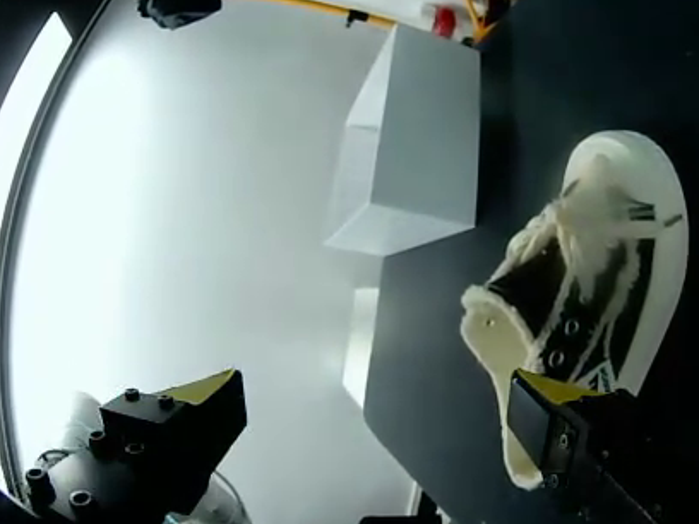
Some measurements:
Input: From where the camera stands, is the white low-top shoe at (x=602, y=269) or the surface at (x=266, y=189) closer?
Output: the white low-top shoe at (x=602, y=269)
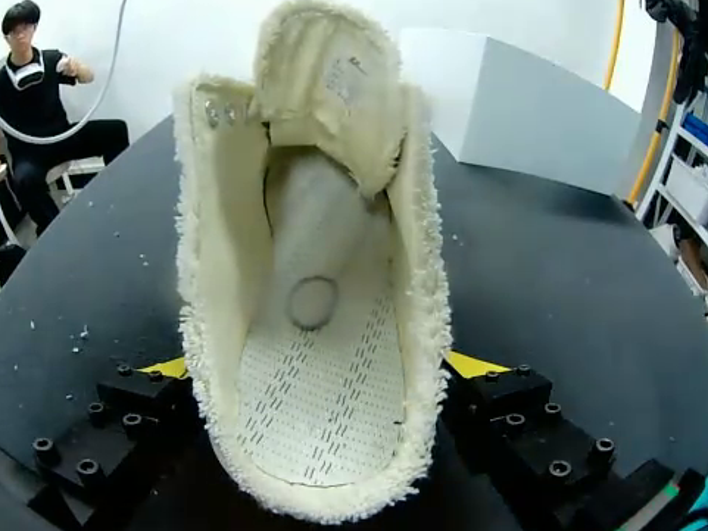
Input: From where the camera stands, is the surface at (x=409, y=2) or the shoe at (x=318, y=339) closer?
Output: the shoe at (x=318, y=339)
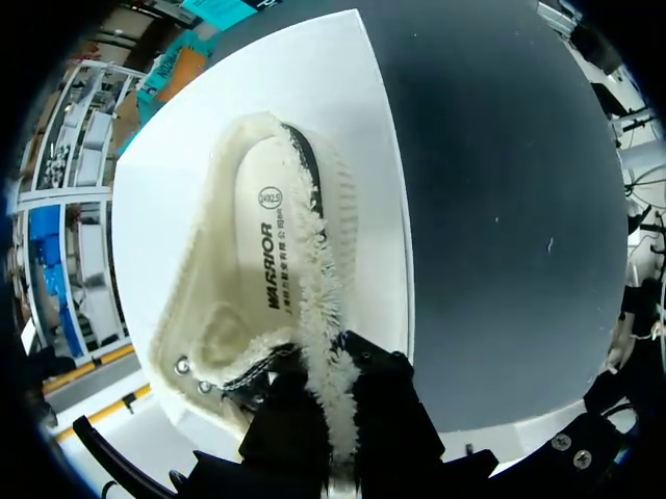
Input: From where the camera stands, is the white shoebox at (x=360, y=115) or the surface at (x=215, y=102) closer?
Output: the white shoebox at (x=360, y=115)
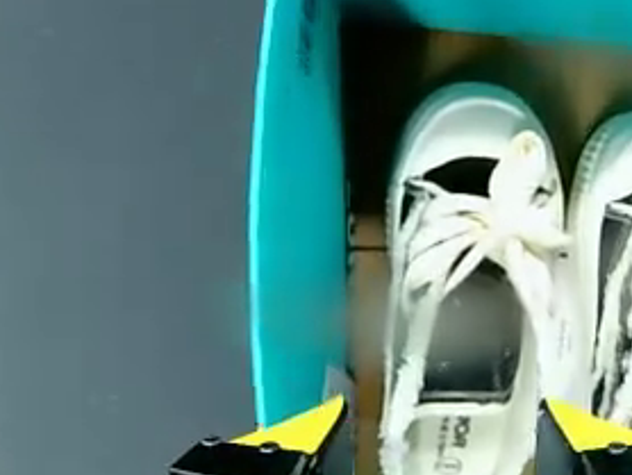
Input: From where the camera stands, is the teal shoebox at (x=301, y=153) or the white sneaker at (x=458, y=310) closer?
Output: the teal shoebox
